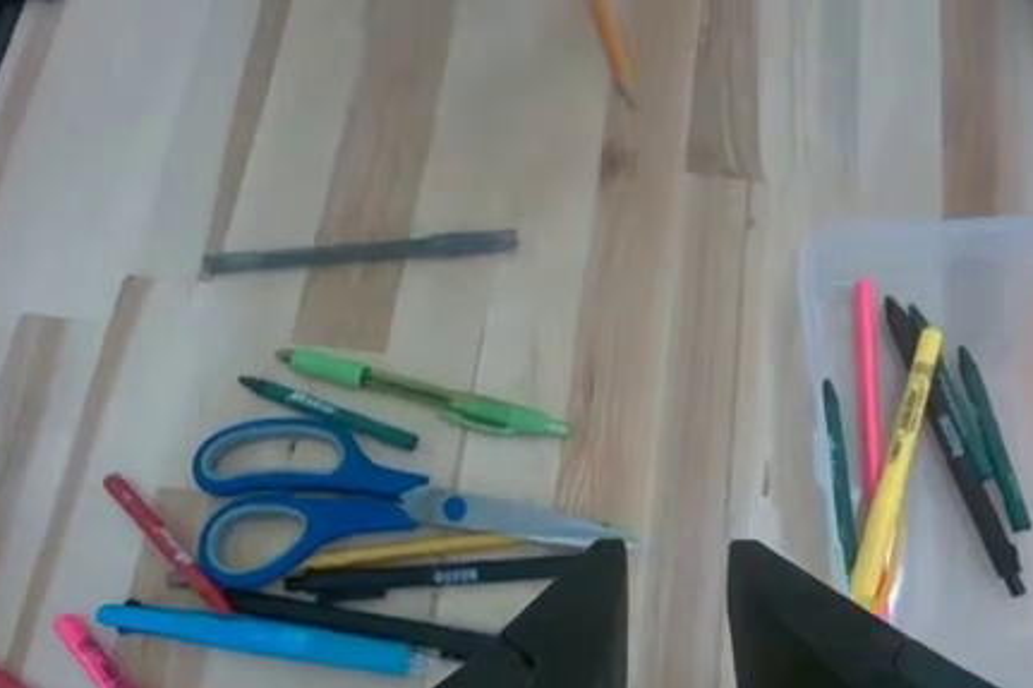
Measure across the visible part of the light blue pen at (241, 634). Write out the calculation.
Physical size ≈ 13.2 cm
Endpoints: (100, 611), (419, 663)
Size in pixels = √((419 - 100)² + (663 - 611)²) = 323 px
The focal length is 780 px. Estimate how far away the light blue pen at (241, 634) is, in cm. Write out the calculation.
Distance = focal length · physical size / size in pixels = 780 · 13.2 / 323 = 31.9 cm
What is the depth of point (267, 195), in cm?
38.6
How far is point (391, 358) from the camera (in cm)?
36.4
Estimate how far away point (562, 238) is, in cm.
38.2
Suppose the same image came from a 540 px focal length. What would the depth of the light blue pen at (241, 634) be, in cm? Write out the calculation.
Distance = focal length · physical size / size in pixels = 540 · 13.2 / 323 = 22.1 cm
